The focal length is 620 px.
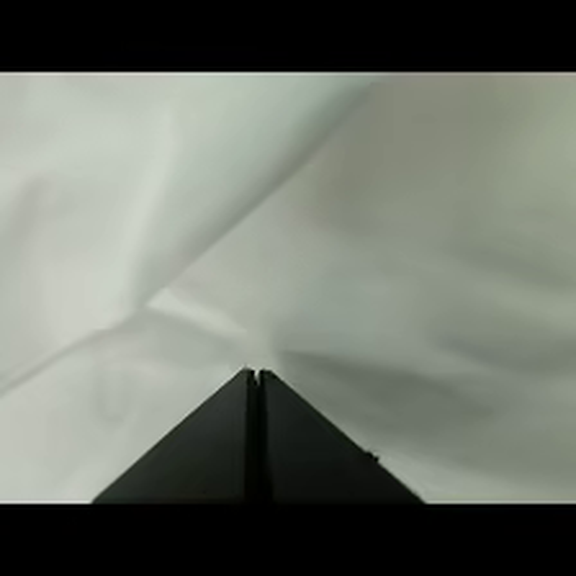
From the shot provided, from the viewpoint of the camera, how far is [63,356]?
0.207m

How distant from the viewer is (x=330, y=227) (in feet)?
0.585

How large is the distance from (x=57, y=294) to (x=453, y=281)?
12.2 cm

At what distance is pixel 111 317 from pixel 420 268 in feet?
0.326

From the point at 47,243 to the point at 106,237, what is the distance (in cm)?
1.8

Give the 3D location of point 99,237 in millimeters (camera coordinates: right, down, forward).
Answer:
(-54, -19, 196)

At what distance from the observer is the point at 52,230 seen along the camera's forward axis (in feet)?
0.630

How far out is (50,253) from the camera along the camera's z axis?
0.637 ft

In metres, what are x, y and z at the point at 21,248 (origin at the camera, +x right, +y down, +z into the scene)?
(-0.076, -0.015, 0.190)

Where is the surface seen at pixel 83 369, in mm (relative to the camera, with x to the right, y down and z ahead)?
(-62, 24, 208)

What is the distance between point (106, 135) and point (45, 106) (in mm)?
19

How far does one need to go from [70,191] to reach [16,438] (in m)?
0.087

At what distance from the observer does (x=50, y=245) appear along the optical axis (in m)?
0.193

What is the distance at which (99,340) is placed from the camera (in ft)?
0.674

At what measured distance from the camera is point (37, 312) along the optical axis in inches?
7.82

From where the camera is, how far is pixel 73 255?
19.6cm

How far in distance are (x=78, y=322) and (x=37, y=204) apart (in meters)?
0.040

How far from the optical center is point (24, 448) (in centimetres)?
21.4
